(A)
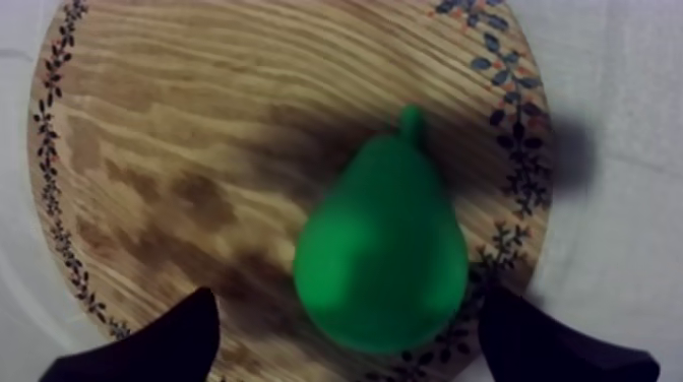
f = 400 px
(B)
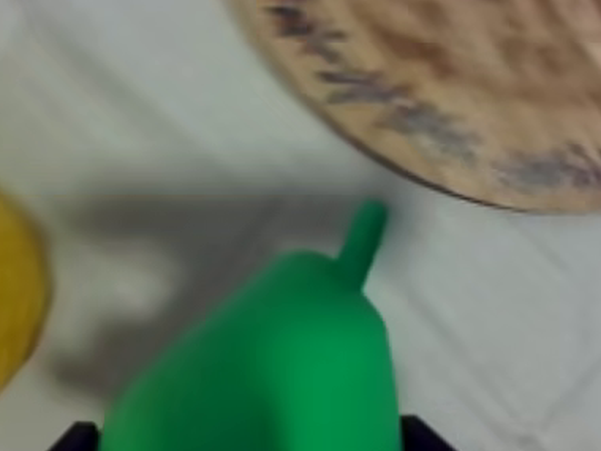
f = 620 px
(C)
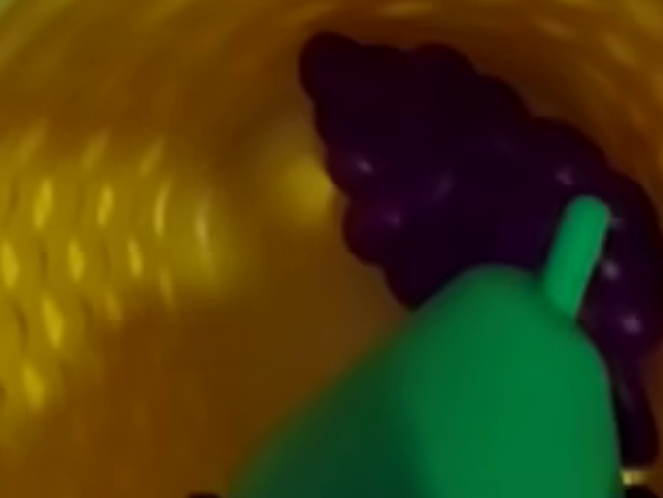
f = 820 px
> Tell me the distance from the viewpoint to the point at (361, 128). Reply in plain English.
Around 20.4 centimeters.
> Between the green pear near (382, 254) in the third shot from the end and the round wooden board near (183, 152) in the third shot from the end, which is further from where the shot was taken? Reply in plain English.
The round wooden board is the farther one.
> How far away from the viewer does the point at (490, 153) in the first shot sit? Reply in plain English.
Estimated at 16.2 centimeters.
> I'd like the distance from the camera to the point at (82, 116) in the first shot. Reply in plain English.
I'd estimate 21.0 centimeters.
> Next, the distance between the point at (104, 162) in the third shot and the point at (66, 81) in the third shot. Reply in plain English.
3.0 centimeters or so.
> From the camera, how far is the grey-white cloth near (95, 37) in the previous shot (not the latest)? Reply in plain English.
About 30.9 centimeters from the camera.
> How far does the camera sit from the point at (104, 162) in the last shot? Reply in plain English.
The point at (104, 162) in the last shot sits about 21.1 centimeters away.
